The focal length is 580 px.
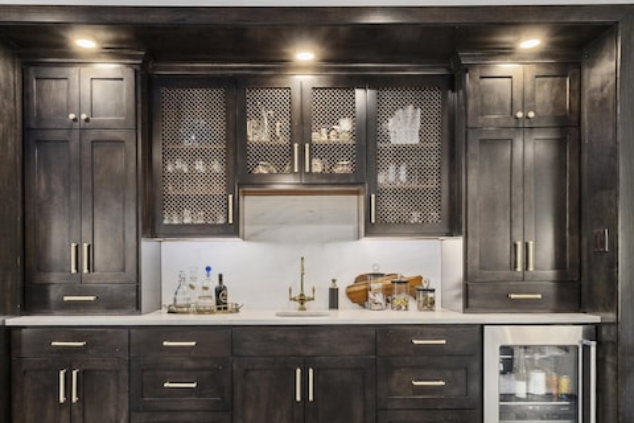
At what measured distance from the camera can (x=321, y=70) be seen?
3545 millimetres

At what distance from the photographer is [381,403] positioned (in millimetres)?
3164

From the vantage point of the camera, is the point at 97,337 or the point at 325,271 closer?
the point at 97,337

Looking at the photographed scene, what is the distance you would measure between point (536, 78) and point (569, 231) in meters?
0.91

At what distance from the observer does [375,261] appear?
12.6 ft

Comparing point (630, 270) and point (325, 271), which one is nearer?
point (630, 270)

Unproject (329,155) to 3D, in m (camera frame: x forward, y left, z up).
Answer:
(3.57, -0.08, 0.35)

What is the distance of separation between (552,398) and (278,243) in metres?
1.86

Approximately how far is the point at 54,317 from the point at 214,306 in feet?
2.94

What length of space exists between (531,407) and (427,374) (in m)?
0.61

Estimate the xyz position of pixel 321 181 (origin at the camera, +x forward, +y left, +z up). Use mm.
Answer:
(3543, -27, 182)

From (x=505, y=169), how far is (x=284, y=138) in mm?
1319

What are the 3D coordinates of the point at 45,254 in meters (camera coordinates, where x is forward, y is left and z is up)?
(3.29, 1.57, -0.25)

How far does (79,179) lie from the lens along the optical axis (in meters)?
3.29

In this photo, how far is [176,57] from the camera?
342 cm

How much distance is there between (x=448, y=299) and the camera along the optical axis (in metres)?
3.69

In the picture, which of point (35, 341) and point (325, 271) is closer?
point (35, 341)

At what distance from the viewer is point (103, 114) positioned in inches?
130

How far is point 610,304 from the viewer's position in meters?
3.09

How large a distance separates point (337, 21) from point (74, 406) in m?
2.47

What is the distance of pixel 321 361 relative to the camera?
3149 millimetres
